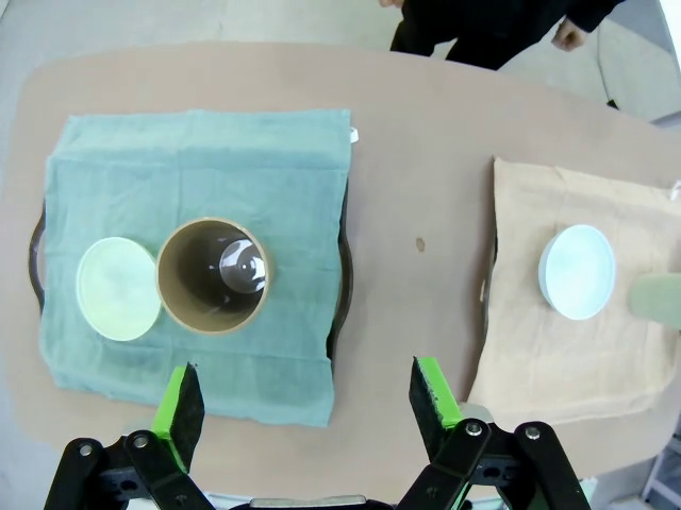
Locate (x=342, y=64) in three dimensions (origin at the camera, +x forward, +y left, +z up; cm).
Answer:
(43.7, -0.6, 24.2)

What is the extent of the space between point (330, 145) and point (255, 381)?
284 millimetres

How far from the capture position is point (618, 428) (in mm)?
473

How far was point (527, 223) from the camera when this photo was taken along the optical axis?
0.439 metres

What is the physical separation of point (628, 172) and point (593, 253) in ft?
0.608

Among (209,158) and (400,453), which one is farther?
(400,453)

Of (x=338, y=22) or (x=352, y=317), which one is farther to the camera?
(x=338, y=22)

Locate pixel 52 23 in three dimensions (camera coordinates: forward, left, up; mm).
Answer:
(1219, 1355, 1127)

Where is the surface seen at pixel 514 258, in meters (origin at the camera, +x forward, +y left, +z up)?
(0.443, -0.219, 0.002)

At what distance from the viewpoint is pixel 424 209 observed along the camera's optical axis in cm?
44.6

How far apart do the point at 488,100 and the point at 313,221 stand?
278 millimetres

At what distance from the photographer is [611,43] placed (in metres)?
1.416

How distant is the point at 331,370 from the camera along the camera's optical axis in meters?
0.421

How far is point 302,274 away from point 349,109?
0.666 ft

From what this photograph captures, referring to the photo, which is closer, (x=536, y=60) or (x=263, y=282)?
(x=263, y=282)

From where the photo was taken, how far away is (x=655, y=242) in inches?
17.89

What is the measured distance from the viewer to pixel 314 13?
1.294 meters

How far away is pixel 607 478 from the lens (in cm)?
144.8

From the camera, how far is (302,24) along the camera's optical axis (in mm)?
1290

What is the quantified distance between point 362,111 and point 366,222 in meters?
0.135

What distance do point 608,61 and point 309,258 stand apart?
1.981m
